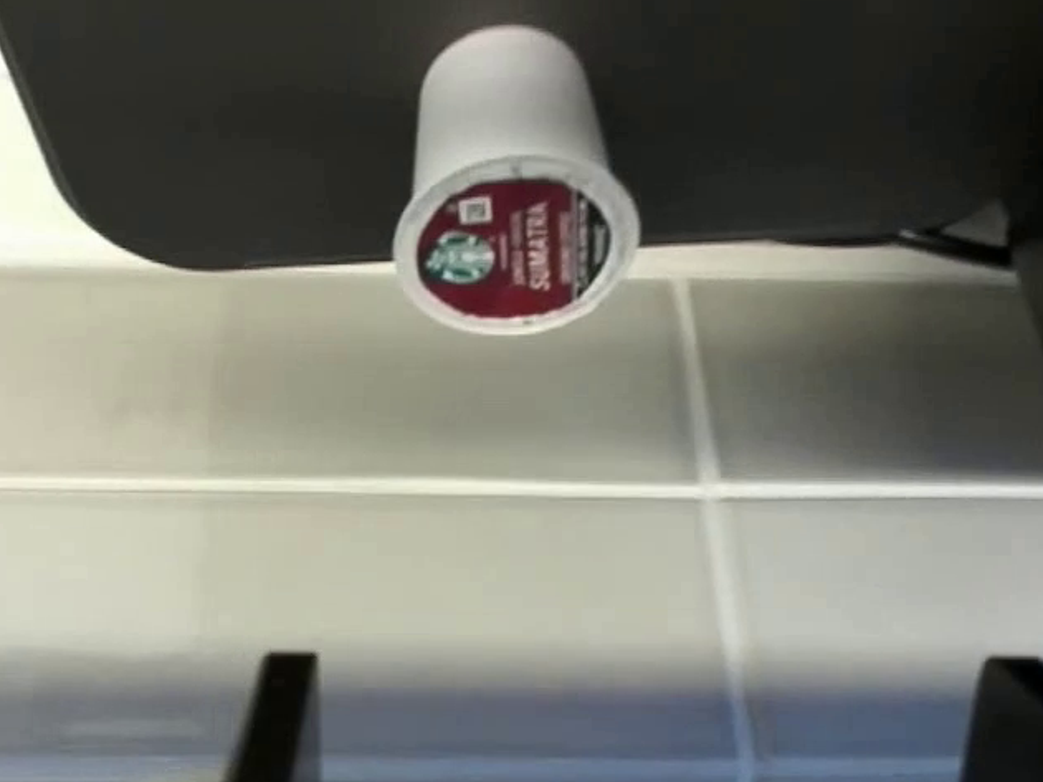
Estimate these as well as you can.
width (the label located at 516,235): 0.039 meters
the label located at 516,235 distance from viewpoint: 0.243 meters
